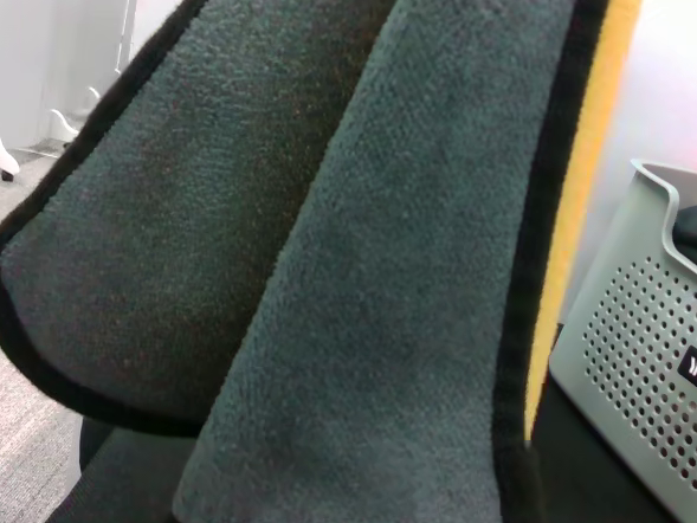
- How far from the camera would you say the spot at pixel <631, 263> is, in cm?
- 51.9 centimeters
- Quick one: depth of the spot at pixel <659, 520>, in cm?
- 46.6 centimeters
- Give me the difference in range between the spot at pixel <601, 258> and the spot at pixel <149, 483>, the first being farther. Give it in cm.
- 19.8 centimeters
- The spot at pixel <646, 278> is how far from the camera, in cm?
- 50.4 centimeters
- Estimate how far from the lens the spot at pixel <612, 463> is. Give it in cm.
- 50.7 centimeters
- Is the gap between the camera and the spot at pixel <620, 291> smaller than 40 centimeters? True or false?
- false
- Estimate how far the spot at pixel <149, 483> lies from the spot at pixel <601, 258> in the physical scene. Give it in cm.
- 37.0 centimeters
